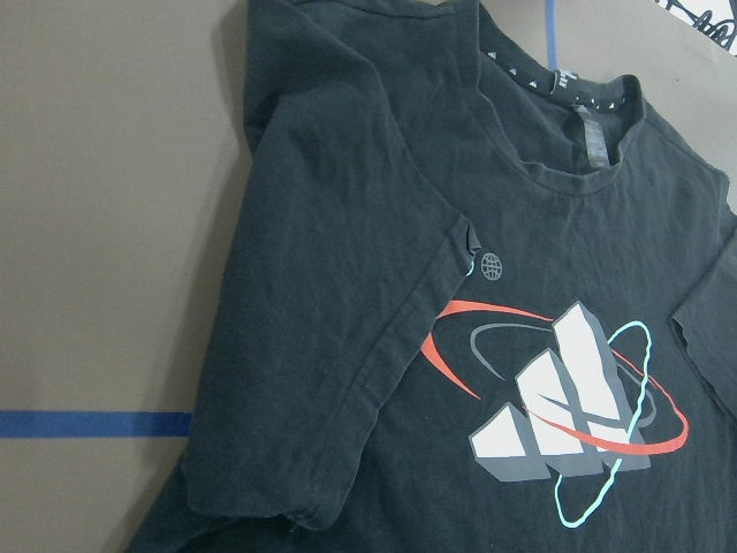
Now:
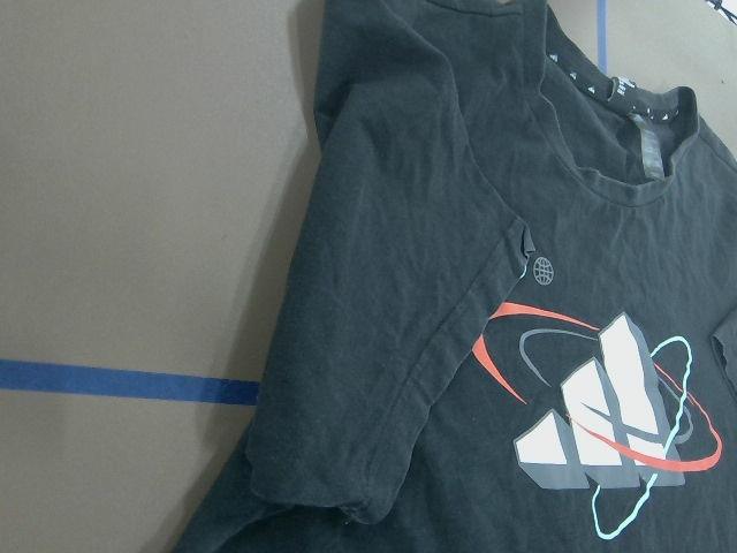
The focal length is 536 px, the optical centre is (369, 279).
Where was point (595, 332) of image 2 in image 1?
[549, 323]
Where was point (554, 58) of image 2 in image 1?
[492, 55]
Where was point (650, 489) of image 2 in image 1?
[614, 474]
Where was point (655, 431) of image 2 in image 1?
[617, 416]
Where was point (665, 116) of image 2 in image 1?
[611, 105]
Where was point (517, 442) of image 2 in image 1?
[473, 438]
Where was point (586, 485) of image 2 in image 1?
[547, 475]
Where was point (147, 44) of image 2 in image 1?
[66, 71]
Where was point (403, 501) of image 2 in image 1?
[355, 505]
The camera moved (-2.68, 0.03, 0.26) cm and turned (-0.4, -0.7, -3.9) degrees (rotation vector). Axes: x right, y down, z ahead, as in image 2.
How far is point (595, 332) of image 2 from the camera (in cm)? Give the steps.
Match in image 1: (549, 323)
Lens distortion: small
Without the rotation = (549, 323) rotated by (0.4, 0.7, 3.9) degrees = (553, 332)
Parallax in x = 553 − 595 = -42 px
Pixels from centre = 553 − 369 = 184 px
Depth = (focal length × move right − pixels from centre × move ahead) / parallax = (536 × (-2.68) − 184 × 0.26) / (-42) = (-1436.48 − 47.84) / (-42) = -1484.32 / (-42) = 35.3 cm
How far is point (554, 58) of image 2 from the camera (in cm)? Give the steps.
Match in image 1: (492, 55)
Lens distortion: small
Without the rotation = (492, 55) rotated by (0.4, 0.7, 3.9) degrees = (514, 59)
Parallax in x = 514 − 554 = -40 px
Pixels from centre = 514 − 369 = 145 px
Depth = (focal length × move right − pixels from centre × move ahead) / parallax = (536 × (-2.68) − 145 × 0.26) / (-40) = (-1436.48 − 37.7) / (-40) = -1474.18 / (-40) = 36.9 cm
